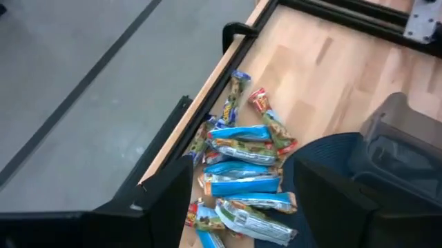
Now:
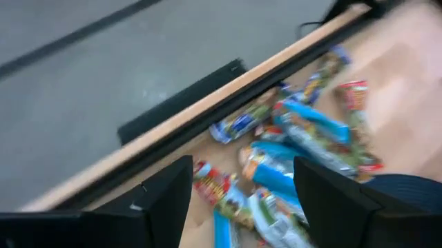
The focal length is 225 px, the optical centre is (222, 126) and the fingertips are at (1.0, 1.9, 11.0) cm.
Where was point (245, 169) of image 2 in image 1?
[205, 190]
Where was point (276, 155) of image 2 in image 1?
[220, 171]
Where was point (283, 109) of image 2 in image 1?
[212, 138]
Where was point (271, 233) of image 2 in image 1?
[236, 226]
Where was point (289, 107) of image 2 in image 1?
[214, 135]
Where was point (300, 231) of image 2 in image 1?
[257, 215]
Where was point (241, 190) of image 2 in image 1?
[208, 206]
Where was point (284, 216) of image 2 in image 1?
[241, 210]
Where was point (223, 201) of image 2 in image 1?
[197, 220]
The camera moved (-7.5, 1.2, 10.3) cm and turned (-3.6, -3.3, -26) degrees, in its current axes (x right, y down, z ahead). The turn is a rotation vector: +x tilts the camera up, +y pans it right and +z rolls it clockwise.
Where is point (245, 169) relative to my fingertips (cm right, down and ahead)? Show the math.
Match in image 1: (205, 190)
Lens distortion: small
Without the rotation = (205, 190) rotated by (3.6, 3.3, 26) degrees = (195, 164)
Parallax in x = 195 - 245 = -50 px
Pixels from centre = 195 - 222 = -27 px
Depth = (focal length × move right - pixels from centre × move ahead) / parallax = (225 × (-7.5) - (-27) × 10.3) / (-50) = (-1687.5 - (-278.1)) / (-50) = -1409.4 / (-50) = 28.2 cm
Right of the camera = (x - centre x) × depth / focal length = (245 - 222) × 28.2 / 225 = 2.9 cm
Down from the camera = (y - centre y) × depth / focal length = (169 - 126) × 28.2 / 225 = 5.4 cm
Offset = (right, down, depth) - fingertips = (2.9, 5.4, 28.2) - (1.0, 1.9, 11.0) = (1.9, 3.5, 17.2) cm
Would the fingertips close on that exact spot? no
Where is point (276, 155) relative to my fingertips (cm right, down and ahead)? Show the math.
Match in image 1: (220, 171)
Lens distortion: small
Without the rotation = (220, 171) rotated by (3.6, 3.3, 26) degrees = (216, 154)
Parallax in x = 216 - 276 = -60 px
Pixels from centre = 216 - 222 = -6 px
Depth = (focal length × move right - pixels from centre × move ahead) / parallax = (225 × (-7.5) - (-6) × 10.3) / (-60) = (-1687.5 - (-61.8)) / (-60) = -1625.7 / (-60) = 27.1 cm
Right of the camera = (x - centre x) × depth / focal length = (276 - 222) × 27.1 / 225 = 6.5 cm
Down from the camera = (y - centre y) × depth / focal length = (155 - 126) × 27.1 / 225 = 3.5 cm
Offset = (right, down, depth) - fingertips = (6.5, 3.5, 27.1) - (1.0, 1.9, 11.0) = (5.5, 1.6, 16.1) cm
Would the fingertips close on that exact spot? no
